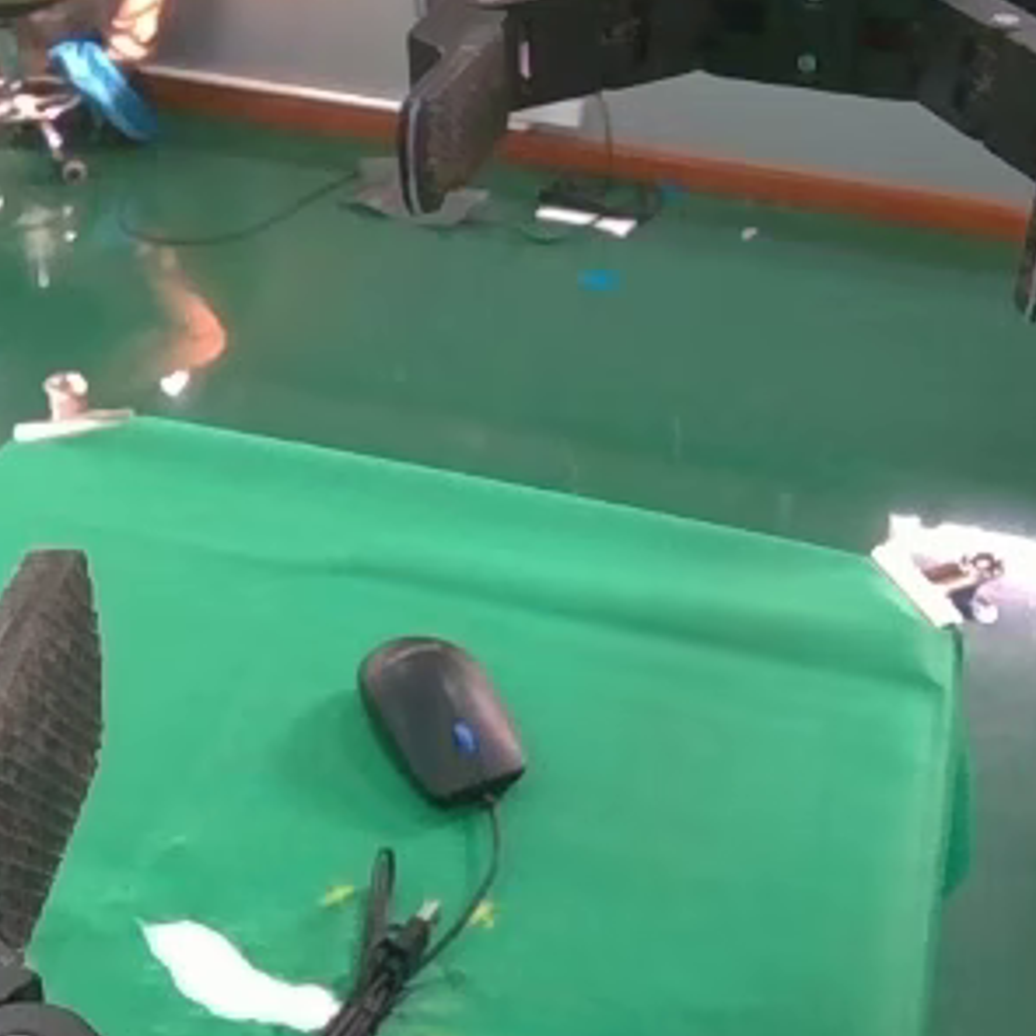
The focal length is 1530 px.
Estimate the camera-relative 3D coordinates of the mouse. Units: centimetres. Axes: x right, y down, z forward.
[-3.5, 8.5, 73.9]
